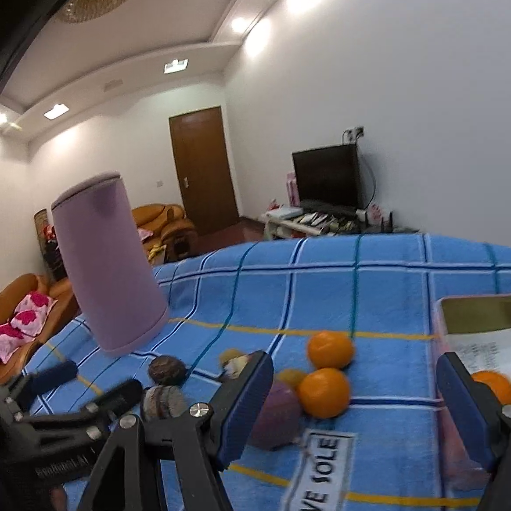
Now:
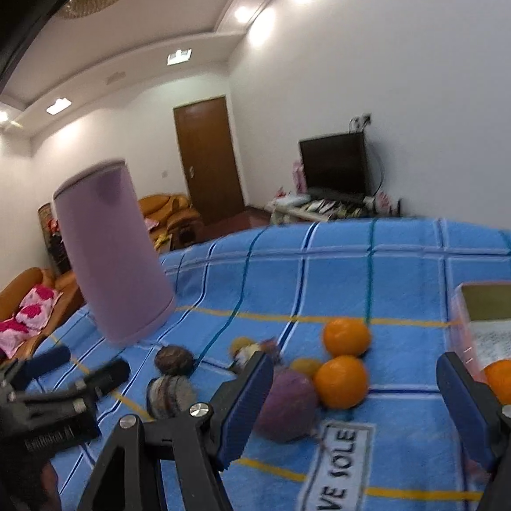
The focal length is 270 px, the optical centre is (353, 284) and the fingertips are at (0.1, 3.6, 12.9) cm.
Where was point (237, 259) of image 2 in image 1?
[228, 272]
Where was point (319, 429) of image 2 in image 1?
[303, 437]
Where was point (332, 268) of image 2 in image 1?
[319, 282]
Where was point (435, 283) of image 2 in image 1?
[419, 296]
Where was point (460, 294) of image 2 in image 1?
[440, 309]
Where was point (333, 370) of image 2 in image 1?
[316, 381]
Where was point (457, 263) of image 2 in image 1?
[440, 277]
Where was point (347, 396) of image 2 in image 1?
[329, 406]
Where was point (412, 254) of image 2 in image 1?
[397, 268]
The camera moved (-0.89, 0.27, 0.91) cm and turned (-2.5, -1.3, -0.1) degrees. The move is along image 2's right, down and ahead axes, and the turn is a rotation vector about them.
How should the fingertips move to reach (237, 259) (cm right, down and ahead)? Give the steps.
In image 1: (228, 272)
Lens distortion: small
With the camera's turn undone = (228, 272) rotated by (2.5, 1.3, 0.1) degrees = (235, 260)
Shift in x = 235 - 237 = -2 px, too small to triangulate
Depth ≈ 33.1 cm
Right of the camera ≈ -15.2 cm
Down from the camera ≈ -3.2 cm
Offset = (right, down, depth) - fingertips = (-15.2, -3.2, 33.1) - (0.1, 3.6, 12.9) = (-15.3, -6.8, 20.2) cm
Between the fingers? no
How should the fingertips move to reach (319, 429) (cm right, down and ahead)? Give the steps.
In image 1: (303, 437)
Lens distortion: too large to triangulate
Depth ≈ 16.5 cm
Right of the camera ≈ -2.3 cm
Down from the camera ≈ 9.9 cm
Offset = (right, down, depth) - fingertips = (-2.3, 9.9, 16.5) - (0.1, 3.6, 12.9) = (-2.4, 6.3, 3.6) cm
Between the fingers? no
